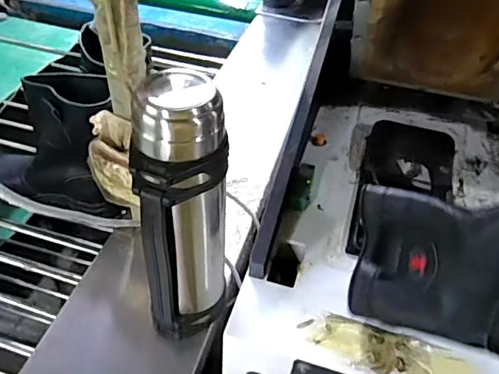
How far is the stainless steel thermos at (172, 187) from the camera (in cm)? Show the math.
Edges: (179, 68), (179, 338)
Physical span across the view ≈ 35.5 cm
Span in pixels = 338 − 68 = 270 px
Focal length ≈ 480 px
Distance from the camera = focal length × physical span / span in pixels = 480 × 35.5 / 270 = 63.1 cm
